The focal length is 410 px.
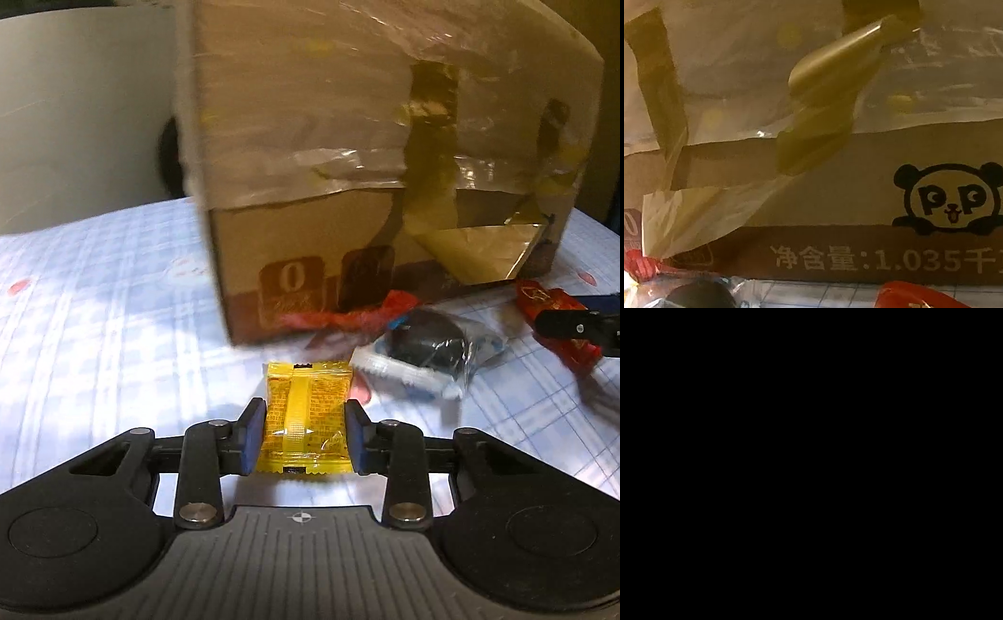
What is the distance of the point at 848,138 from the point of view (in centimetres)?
15.9

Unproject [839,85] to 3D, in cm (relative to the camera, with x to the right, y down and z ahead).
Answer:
(0.8, -2.1, 13.1)

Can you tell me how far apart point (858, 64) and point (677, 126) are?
98 millimetres

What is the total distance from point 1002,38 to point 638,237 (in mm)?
220

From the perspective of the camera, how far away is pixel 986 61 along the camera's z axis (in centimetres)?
12.8

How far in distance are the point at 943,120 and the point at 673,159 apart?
4.89 inches

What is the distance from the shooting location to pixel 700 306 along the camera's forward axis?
0.170 meters

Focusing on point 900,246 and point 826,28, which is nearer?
point 826,28

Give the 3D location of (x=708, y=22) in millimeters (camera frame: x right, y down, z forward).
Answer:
(-43, -53, 159)

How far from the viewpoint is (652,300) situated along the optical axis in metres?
0.176

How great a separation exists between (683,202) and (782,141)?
4.4 cm

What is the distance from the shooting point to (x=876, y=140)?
0.156m

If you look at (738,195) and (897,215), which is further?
(897,215)

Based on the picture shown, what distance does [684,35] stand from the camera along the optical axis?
0.542 feet

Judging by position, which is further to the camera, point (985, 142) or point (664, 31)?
point (664, 31)

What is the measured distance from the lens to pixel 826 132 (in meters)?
0.156

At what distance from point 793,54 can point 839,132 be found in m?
0.034

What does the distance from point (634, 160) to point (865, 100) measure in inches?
5.10

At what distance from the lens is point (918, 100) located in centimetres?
14.2

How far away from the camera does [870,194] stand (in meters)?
0.167

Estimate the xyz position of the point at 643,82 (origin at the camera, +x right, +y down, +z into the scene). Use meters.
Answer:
(-0.079, -0.036, 0.183)
